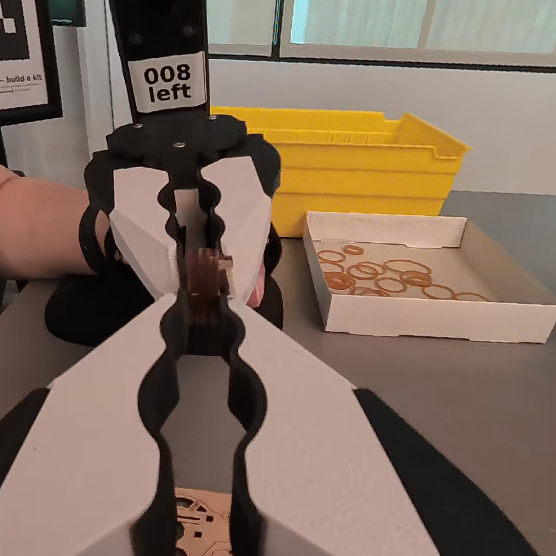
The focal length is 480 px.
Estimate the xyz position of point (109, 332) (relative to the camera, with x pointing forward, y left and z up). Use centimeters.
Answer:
(32.9, 12.2, -4.0)

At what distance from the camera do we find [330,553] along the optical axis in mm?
63

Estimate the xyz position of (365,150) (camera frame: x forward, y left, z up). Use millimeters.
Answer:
(502, -79, 118)

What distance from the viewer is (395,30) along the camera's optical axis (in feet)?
9.18

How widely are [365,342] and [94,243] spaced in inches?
8.60

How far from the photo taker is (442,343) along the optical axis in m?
0.39

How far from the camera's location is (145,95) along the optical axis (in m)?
0.26

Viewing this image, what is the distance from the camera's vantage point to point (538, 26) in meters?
2.85

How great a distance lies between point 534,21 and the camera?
9.319 feet

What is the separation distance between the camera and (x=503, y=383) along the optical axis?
346 mm

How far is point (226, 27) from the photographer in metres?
2.73

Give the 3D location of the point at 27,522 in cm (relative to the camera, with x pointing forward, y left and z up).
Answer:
(6.1, 3.6, -3.5)

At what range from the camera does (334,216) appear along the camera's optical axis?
1.734 feet
